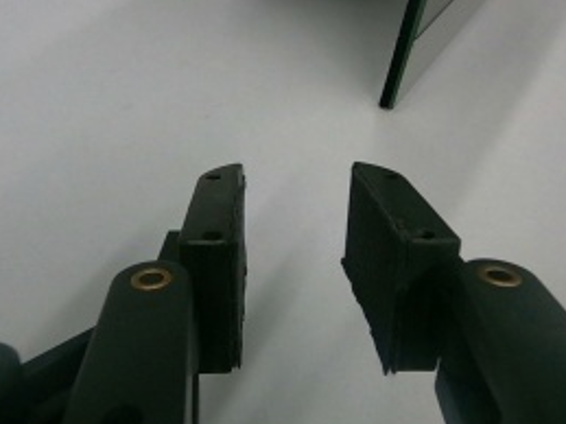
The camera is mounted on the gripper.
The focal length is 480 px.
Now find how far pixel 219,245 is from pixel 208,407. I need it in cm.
About 5.6 centimetres.
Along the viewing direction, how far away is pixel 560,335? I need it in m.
That's 0.062 metres.
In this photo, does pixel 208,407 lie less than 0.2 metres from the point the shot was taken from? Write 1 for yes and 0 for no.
1
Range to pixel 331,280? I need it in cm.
Somewhere near 14.1 centimetres.
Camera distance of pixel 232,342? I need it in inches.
I'd estimate 3.4 inches.
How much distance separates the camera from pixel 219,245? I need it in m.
0.080 metres or so.
